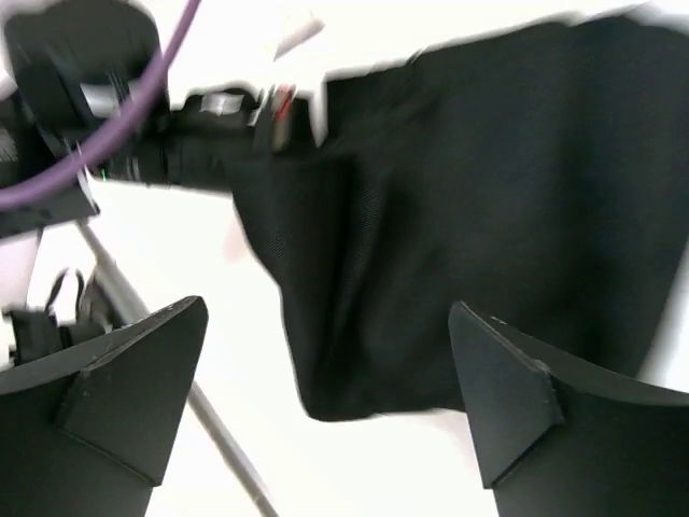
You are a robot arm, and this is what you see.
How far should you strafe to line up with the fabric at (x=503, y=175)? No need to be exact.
Right: 11 cm
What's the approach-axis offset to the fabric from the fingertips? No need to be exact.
Around 14 cm
